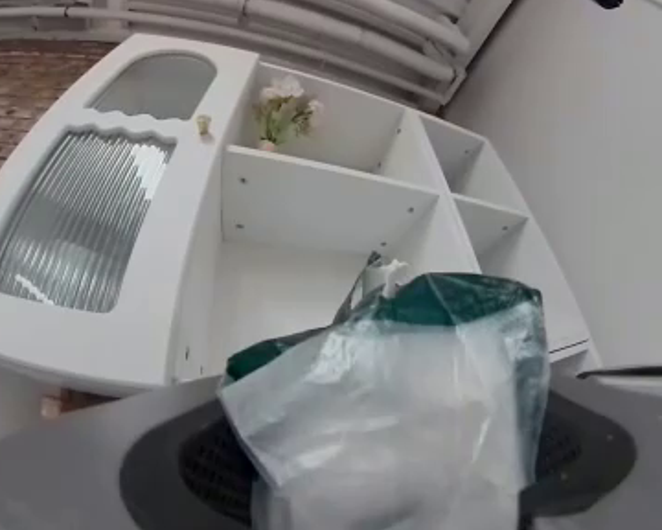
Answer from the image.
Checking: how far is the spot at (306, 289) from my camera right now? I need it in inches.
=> Looks like 23.6 in.
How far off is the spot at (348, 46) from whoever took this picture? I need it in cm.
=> Depth: 102.2 cm.
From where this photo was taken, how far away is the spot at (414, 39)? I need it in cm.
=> The camera is 122.6 cm from the spot at (414, 39).
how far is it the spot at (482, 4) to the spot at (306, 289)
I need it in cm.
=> Somewhere around 168.1 cm.
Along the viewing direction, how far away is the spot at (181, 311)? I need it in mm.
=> Approximately 280 mm.
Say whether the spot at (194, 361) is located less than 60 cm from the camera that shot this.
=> Yes.
